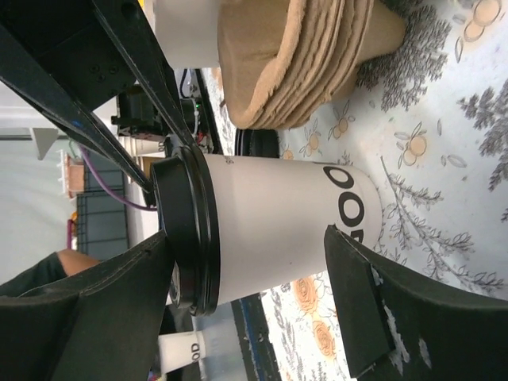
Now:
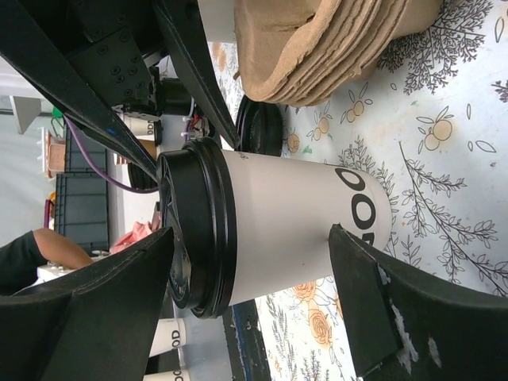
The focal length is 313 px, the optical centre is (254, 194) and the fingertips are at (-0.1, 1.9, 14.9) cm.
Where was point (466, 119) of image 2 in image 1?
[437, 135]
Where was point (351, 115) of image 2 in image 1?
[336, 131]
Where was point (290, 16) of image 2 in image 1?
[269, 44]
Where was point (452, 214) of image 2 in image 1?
[432, 227]
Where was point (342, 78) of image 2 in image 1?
[315, 104]
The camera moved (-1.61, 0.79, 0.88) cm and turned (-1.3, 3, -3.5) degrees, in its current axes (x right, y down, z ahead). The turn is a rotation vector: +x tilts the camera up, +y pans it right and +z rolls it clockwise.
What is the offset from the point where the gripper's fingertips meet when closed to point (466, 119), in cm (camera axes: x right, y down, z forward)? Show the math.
In image 1: (437, 135)
Lens distortion: small
Without the rotation = (437, 135) rotated by (1.3, -3, 3.5) degrees = (420, 140)
Disparity in x = 420 − 466 = -46 px
Pixels from centre = 420 − 254 = 166 px
Depth = (focal length × move right − pixels from centre × move ahead) ÷ disparity = (313 × (-1.61) − 166 × 0.88) ÷ (-46) = (-503.93 − 146.08) ÷ (-46) = -650.01 ÷ (-46) = 14.1 cm
Right of the camera ≈ 9.7 cm
Down from the camera ≈ -3.4 cm
From the fingertips = (right, down, depth) − fingertips = (9.7, -3.4, 14.1) − (-0.1, 1.9, 14.9) = (9.8, -5.3, -0.8) cm
Between the fingers? no
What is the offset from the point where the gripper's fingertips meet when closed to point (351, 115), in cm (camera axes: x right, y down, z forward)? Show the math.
In image 1: (336, 131)
Lens distortion: small
Without the rotation = (336, 131) rotated by (1.3, -3, 3.5) degrees = (323, 129)
Disparity in x = 323 − 351 = -28 px
Pixels from centre = 323 − 254 = 69 px
Depth = (focal length × move right − pixels from centre × move ahead) ÷ disparity = (313 × (-1.61) − 69 × 0.88) ÷ (-28) = (-503.93 − 60.72) ÷ (-28) = -564.65 ÷ (-28) = 20.2 cm
Right of the camera = (x − centre x) × depth ÷ focal length = (351 − 254) × 20.2 ÷ 313 = 6.3 cm
Down from the camera = (y − centre y) × depth ÷ focal length = (115 − 194) × 20.2 ÷ 313 = -5.1 cm
From the fingertips = (right, down, depth) − fingertips = (6.3, -5.1, 20.2) − (-0.1, 1.9, 14.9) = (6.4, -7.0, 5.3) cm
Between the fingers? no
